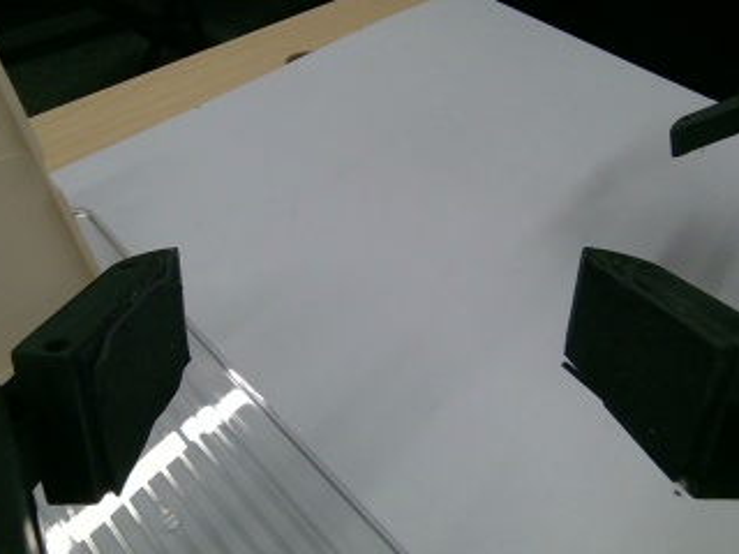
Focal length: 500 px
pixel of the rack: <204, 460>
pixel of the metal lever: no metal lever visible
pixel <359, 308> / pixel <566, 421> distance: 133mm
